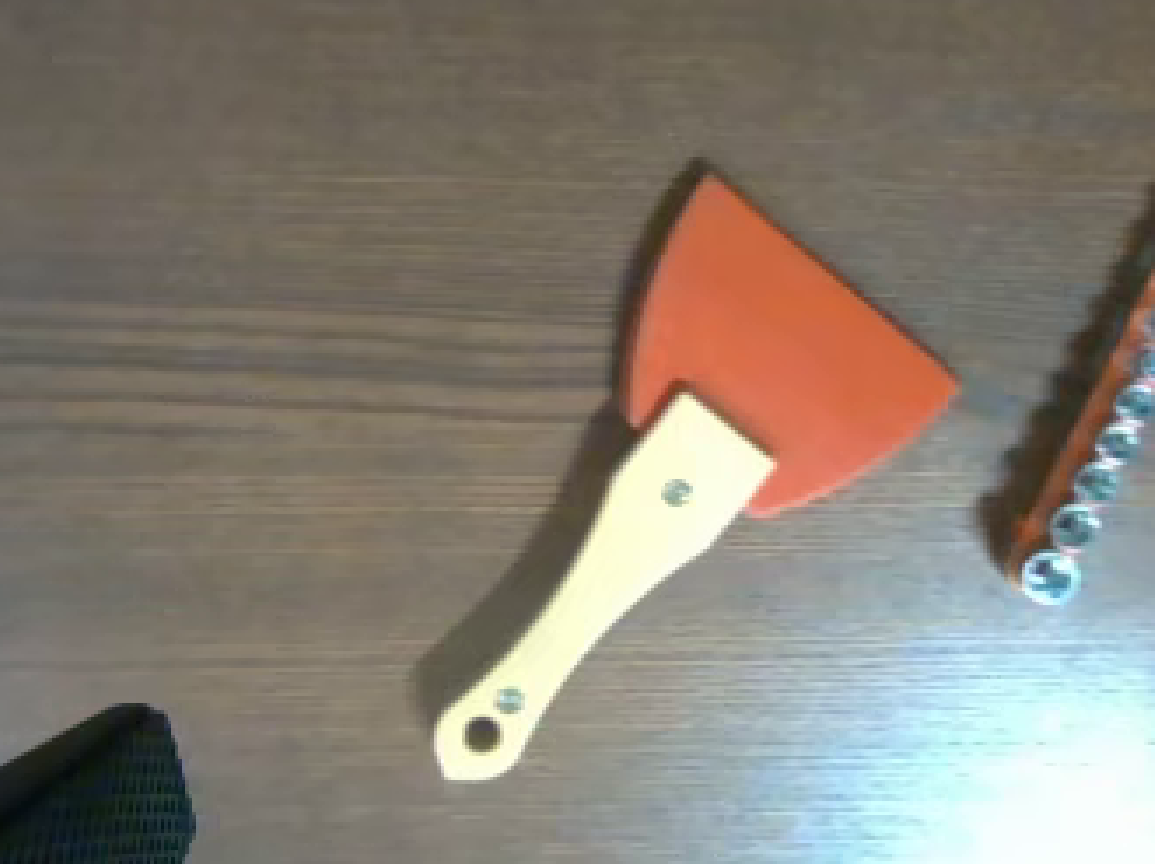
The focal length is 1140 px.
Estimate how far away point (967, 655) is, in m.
0.350
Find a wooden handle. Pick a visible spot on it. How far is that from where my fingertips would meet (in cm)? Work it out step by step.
Where the fingertips would meet: pixel (711, 766), depth ≈ 9.5 cm
Wooden handle: pixel (691, 477), depth ≈ 32.0 cm
Forward = object depth - fingertip depth = 32.0 - 9.5 = 22.5 cm
Right of the fingertips ≈ -0.6 cm
Down from the fingertips ≈ 0.1 cm
Distance = sqrt(forward^2 + right^2 + down^2) = sqrt(22.5^2 + (-0.6)^2 + 0.1^2) = 22.5 cm
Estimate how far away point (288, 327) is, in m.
0.323
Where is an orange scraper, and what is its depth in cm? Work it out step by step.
Pixel: (782, 386)
Edge pixels: (439, 751), (837, 276)
Apparent size = sqrt((837 - 439)^2 + (751 - 276)^2) = 620 px
Physical size ≈ 17.6 cm
Distance = focal length * physical size / apparent size = 1140 * 17.6 / 620 = 32.4 cm
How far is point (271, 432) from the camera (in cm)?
32.4
